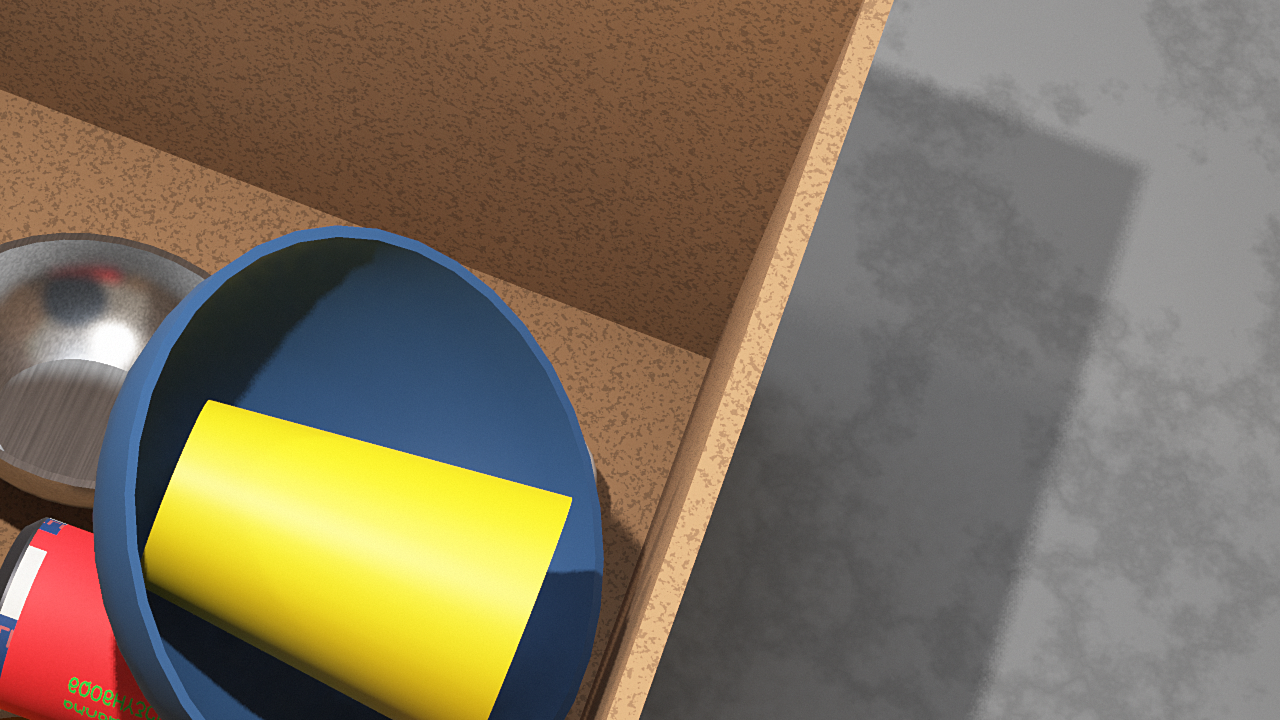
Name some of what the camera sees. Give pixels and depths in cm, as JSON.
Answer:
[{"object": "cup", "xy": [354, 560], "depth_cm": 108.4}]

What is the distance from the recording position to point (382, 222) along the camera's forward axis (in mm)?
1347

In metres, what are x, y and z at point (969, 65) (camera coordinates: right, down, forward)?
(0.107, -0.096, 1.430)

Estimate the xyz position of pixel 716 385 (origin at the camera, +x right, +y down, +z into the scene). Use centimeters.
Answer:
(2.1, 0.7, 118.5)

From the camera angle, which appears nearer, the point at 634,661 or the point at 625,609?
the point at 634,661

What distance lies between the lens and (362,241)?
1.131 meters

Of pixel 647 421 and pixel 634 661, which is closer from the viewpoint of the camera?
pixel 634 661

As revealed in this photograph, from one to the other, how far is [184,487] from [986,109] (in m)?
0.419

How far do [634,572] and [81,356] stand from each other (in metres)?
0.177

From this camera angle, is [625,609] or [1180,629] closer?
[625,609]

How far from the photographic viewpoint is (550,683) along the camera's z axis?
3.802ft

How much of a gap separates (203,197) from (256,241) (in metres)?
0.022

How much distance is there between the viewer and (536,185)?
1.305 meters

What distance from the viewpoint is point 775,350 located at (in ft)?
4.474

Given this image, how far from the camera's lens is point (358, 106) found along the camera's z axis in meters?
1.299

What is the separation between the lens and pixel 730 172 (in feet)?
4.160

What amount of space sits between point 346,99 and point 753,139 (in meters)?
0.129

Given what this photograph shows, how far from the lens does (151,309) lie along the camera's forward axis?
1312 millimetres
